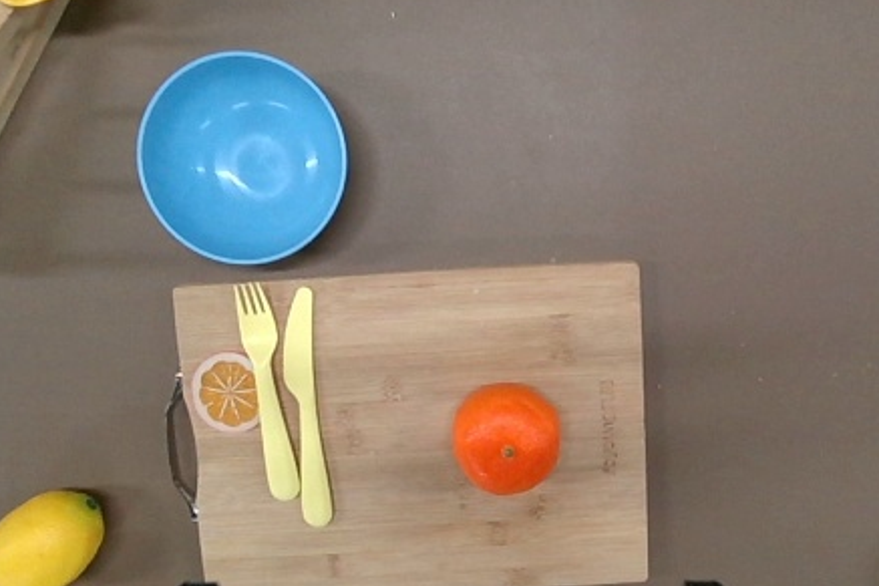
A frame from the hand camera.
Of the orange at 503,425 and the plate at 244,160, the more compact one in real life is the orange.
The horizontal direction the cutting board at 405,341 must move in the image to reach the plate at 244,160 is left.
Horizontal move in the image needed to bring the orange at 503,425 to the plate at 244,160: left.
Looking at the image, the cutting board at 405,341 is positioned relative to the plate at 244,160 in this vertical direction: down.
